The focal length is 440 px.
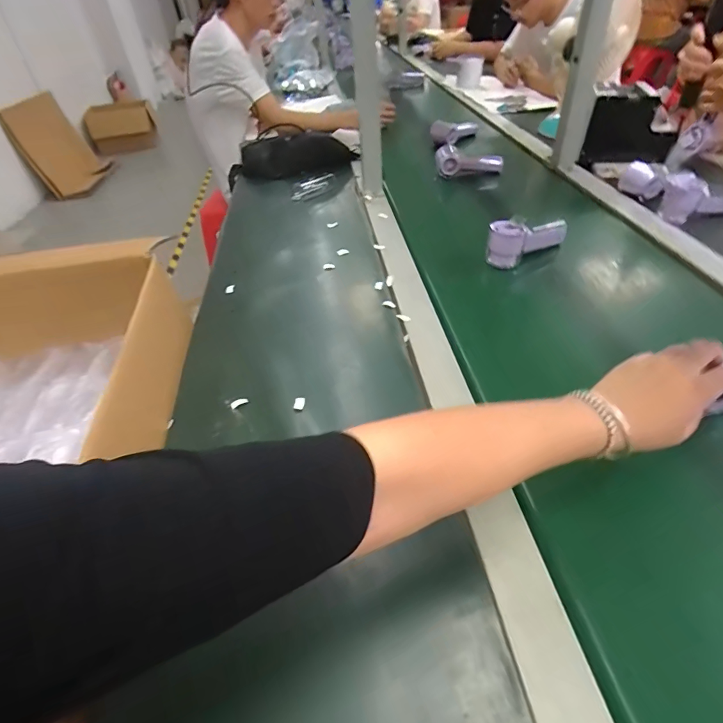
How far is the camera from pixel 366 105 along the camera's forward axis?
958 mm

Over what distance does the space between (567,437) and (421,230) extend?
934mm

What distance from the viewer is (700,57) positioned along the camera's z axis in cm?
86.7

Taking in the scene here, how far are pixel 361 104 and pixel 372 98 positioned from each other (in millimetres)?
28

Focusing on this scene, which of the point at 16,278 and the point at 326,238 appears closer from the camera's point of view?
the point at 16,278

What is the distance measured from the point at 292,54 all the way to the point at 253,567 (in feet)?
7.814

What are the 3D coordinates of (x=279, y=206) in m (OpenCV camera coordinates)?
(-0.187, -0.352, 0.992)

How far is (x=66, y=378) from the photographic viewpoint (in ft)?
2.202

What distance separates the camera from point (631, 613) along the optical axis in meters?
0.486

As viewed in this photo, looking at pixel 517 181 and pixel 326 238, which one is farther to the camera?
pixel 517 181

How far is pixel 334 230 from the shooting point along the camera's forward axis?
2.785 ft

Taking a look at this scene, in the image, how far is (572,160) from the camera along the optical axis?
993 millimetres

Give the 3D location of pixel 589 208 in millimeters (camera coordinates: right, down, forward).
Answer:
(569, -383, 1086)

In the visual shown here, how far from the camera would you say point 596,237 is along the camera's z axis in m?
1.166

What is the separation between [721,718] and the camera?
40.3cm

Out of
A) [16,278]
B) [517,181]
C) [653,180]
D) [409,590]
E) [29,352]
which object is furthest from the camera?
[517,181]

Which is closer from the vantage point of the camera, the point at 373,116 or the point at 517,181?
the point at 373,116

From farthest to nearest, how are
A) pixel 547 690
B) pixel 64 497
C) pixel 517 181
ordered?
1. pixel 517 181
2. pixel 547 690
3. pixel 64 497

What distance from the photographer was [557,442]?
0.312m

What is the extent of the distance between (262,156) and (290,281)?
57.9 cm

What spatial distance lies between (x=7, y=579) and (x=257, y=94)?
1593mm

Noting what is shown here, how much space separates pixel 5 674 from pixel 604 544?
1.854 feet

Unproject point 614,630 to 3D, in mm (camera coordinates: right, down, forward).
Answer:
(283, 300, 486)
